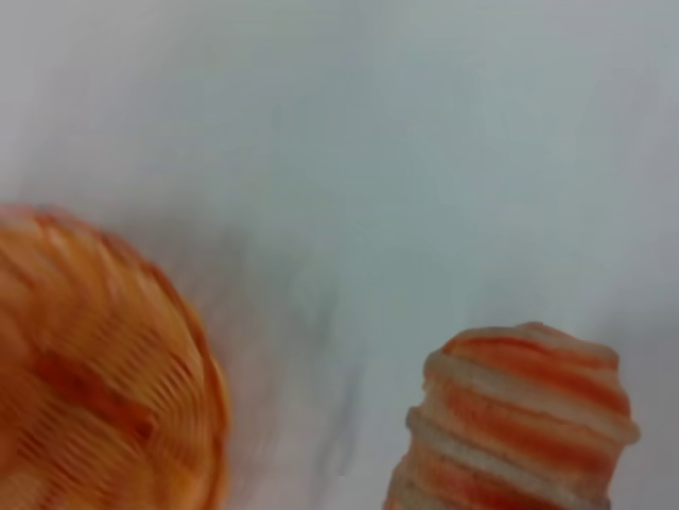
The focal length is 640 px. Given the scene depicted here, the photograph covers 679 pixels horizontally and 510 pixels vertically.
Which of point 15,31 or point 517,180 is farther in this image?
point 15,31

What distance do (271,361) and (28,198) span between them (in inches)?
6.89

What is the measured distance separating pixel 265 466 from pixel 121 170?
0.560 ft

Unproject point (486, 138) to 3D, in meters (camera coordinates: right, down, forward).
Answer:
(0.061, -0.051, 0.279)

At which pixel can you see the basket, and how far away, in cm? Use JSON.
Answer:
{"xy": [96, 371], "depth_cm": 30.3}

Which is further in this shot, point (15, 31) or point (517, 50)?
point (15, 31)

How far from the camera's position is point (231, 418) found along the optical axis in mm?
286

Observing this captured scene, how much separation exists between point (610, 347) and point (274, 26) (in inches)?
8.75

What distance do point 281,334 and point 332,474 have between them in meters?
0.064

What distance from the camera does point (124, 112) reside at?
348 mm

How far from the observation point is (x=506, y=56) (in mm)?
287

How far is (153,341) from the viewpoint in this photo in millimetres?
298

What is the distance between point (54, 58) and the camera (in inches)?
14.71

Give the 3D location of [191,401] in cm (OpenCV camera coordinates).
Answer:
(-6.9, 6.4, 28.7)

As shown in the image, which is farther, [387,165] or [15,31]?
[15,31]

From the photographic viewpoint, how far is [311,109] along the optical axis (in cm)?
31.2

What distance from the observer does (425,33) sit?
0.994ft

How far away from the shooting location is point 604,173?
0.260 metres
